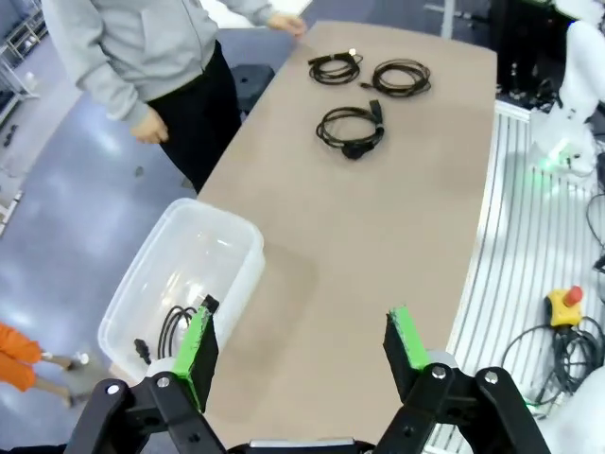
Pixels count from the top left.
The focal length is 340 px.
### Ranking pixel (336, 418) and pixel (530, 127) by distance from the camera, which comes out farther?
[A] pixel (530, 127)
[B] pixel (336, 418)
[A] pixel (530, 127)

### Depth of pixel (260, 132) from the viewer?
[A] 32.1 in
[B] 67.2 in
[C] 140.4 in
[A] 32.1 in

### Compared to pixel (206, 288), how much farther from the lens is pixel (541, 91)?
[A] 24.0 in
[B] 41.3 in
[B] 41.3 in

